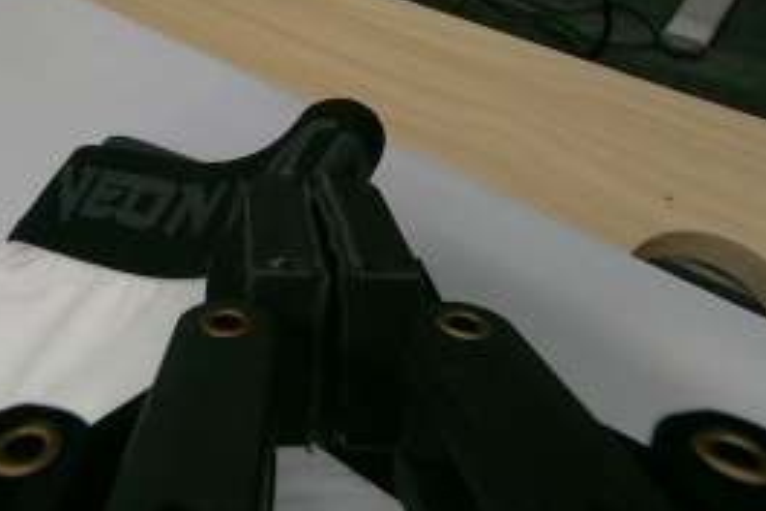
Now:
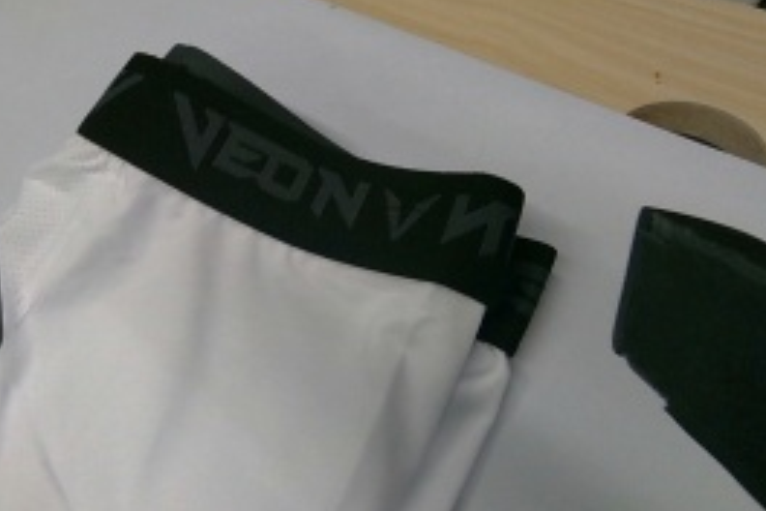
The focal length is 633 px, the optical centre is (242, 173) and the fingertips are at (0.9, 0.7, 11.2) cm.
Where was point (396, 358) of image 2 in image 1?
out of view
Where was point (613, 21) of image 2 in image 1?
[617, 130]
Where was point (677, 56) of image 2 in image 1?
[688, 176]
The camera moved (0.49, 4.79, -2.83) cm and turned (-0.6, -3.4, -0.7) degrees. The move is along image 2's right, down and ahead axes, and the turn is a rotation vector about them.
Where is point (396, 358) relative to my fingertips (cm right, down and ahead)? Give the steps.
Match in image 1: out of view, so can't triangulate
Estimated depth ≈ 17.7 cm
Right of the camera = (x - centre x) · depth / focal length = (396 - 242) · 17.7 / 633 = 4.3 cm
Down from the camera = (y - centre y) · depth / focal length = (358 - 173) · 17.7 / 633 = 5.2 cm
Offset = (right, down, depth) - fingertips = (4.3, 5.2, 17.7) - (0.9, 0.7, 11.2) = (3.4, 4.5, 6.5) cm
Between the fingers? no
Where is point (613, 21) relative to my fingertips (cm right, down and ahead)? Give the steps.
Match in image 1: (617, 130)
Lens distortion: small
Corrected for the turn = (617, 130) rotated by (0.6, 3.4, 0.7) degrees = (671, 127)
Shift in y = 127 - 21 = 106 px
Pixels from centre = 127 - 173 = -46 px
Depth = (focal length · move down - pixels from centre · move ahead) / shift = (633 · 4.79 - (-46) · (-2.83)) / 106 = (3032.07 - 130.18) / 106 = 2901.89 / 106 = 27.4 cm
Right of the camera = (x - centre x) · depth / focal length = (613 - 242) · 27.4 / 633 = 16.1 cm
Down from the camera = (y - centre y) · depth / focal length = (21 - 173) · 27.4 / 633 = -6.6 cm
Offset = (right, down, depth) - fingertips = (16.1, -6.6, 27.4) - (0.9, 0.7, 11.2) = (15.2, -7.3, 16.2) cm
Between the fingers? no
